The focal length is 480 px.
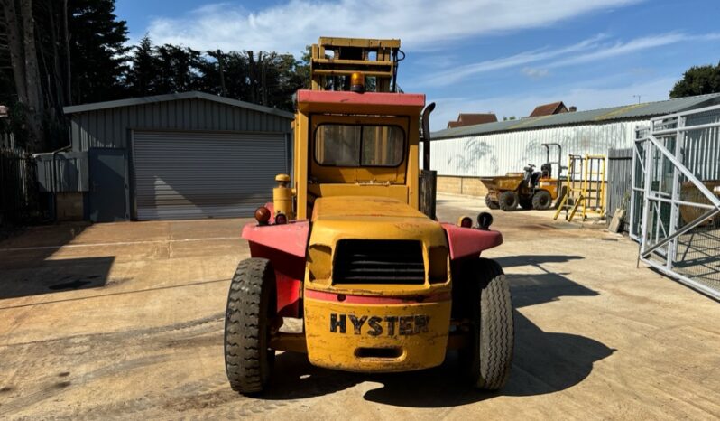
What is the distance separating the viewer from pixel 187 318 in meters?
5.90

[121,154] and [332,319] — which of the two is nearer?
[332,319]

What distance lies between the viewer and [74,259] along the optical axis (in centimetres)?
938

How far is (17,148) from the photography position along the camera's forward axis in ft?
50.8

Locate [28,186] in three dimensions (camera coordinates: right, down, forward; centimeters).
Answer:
(-1029, -74, 1499)

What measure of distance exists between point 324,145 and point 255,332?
2038 millimetres

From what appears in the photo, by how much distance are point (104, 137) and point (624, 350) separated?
15.0 meters

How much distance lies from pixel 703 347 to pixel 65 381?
6111 mm

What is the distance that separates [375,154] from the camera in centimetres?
489

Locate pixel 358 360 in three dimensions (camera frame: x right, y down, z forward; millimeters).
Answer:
(-9, 1035, 3330)

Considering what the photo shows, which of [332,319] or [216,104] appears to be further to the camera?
[216,104]

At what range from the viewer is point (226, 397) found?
3.84 meters

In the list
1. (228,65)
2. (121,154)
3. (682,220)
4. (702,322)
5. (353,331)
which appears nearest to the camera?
(353,331)

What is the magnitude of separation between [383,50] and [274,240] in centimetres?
350

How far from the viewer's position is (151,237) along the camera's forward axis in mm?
12250

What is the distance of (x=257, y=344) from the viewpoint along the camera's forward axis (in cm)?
357

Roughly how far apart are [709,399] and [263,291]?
362 cm

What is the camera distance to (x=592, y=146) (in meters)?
22.4

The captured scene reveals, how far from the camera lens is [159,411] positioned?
11.8ft

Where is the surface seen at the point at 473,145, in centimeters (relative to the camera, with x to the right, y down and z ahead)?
(740, -422, 3159)

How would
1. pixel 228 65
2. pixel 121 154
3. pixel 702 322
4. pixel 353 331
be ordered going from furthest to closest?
pixel 228 65
pixel 121 154
pixel 702 322
pixel 353 331

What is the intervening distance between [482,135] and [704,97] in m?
12.4

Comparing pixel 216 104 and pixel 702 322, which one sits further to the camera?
pixel 216 104
